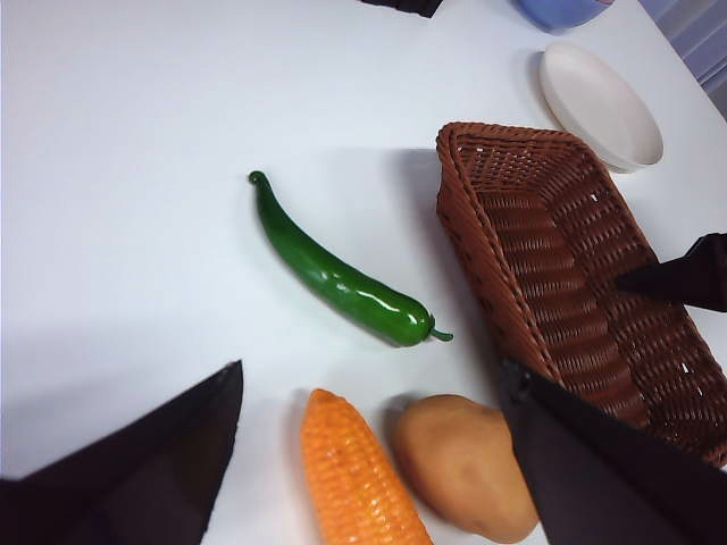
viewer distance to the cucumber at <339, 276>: 32.4 centimeters
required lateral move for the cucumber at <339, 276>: left
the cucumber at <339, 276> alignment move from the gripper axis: left: 2.1 centimeters and down: 4.4 centimeters
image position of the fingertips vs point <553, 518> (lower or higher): higher
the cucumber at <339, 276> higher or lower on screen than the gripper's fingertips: higher
